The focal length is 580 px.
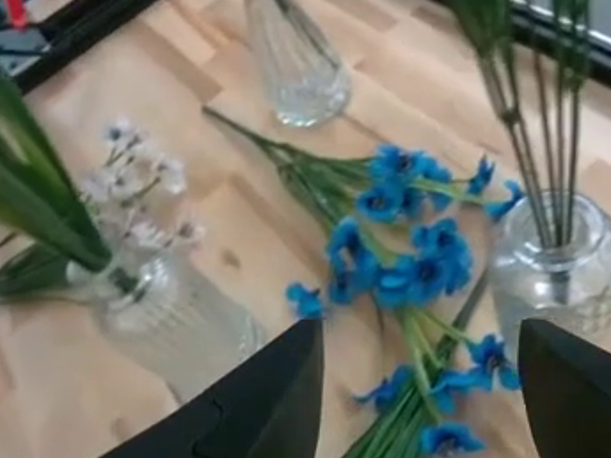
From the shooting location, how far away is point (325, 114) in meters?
0.474

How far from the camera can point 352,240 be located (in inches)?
13.77

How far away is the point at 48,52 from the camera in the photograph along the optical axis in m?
0.659

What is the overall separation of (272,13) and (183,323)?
0.240m

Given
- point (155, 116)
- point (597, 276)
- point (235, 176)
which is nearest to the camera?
point (597, 276)

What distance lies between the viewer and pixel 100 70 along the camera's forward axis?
2.127 ft

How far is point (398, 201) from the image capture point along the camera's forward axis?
0.367 m

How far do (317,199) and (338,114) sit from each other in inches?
3.69

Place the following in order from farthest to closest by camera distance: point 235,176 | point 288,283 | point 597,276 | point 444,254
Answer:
point 235,176 → point 288,283 → point 444,254 → point 597,276

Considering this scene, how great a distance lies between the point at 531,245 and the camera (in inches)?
8.28

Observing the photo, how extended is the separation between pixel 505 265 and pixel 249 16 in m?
0.294

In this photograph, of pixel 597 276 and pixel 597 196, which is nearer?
pixel 597 276

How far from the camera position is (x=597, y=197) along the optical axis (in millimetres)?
345

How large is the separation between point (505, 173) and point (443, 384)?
0.161 meters

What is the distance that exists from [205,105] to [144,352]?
11.74 inches

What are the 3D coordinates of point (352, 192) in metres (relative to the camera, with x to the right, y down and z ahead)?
(0.034, -0.025, 0.397)

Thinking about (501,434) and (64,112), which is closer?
(501,434)

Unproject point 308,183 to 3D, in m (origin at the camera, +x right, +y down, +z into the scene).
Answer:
(0.003, -0.034, 0.433)

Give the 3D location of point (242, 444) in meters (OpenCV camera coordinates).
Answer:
(-0.007, 0.023, 0.061)

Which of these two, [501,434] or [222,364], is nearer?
[501,434]

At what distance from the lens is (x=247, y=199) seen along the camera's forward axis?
0.458 meters

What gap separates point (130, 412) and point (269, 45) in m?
0.276

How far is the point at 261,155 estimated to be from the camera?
1.575ft
